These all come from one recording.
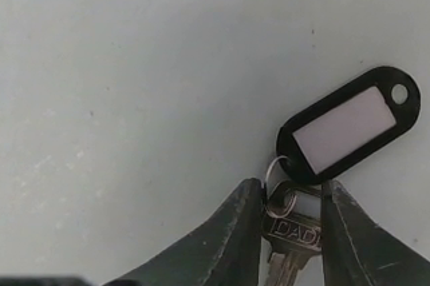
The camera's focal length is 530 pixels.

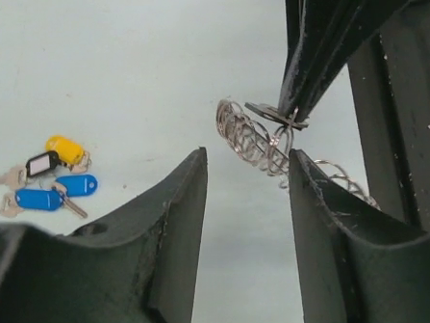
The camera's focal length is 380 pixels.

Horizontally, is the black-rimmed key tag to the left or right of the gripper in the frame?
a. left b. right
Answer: a
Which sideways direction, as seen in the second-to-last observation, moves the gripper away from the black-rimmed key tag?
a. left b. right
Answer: a
